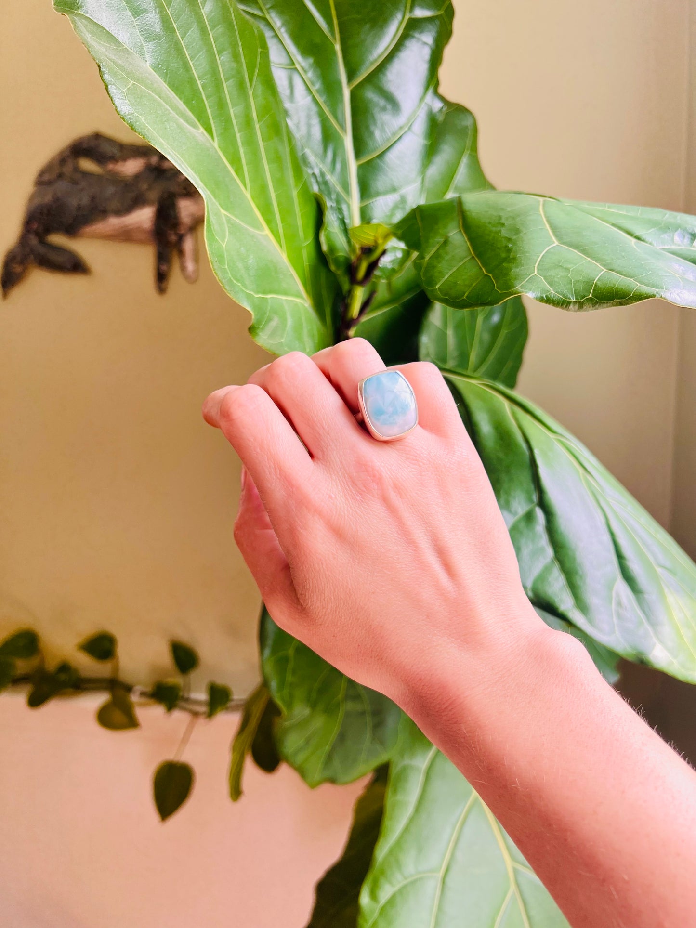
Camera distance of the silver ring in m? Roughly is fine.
Approximately 0.21 m.
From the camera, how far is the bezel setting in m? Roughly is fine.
That's 0.21 m.
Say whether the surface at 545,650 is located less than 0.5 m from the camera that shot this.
yes
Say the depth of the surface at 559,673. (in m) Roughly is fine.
0.21 m from the camera.
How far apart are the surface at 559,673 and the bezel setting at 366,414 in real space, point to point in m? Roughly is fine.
It comes to 0.10 m.
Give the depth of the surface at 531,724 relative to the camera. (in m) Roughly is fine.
Looks like 0.20 m.
